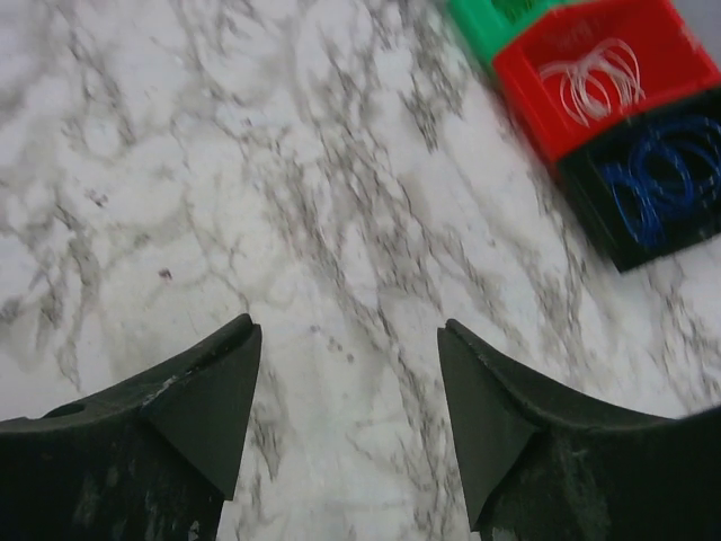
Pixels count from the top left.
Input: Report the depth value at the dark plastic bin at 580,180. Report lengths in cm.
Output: 39.9
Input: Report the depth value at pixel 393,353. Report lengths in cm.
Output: 35.2
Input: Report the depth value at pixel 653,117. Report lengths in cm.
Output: 38.4
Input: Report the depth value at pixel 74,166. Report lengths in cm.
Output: 34.9
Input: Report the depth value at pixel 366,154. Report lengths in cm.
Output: 40.4
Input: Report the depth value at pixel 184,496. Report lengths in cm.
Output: 8.9
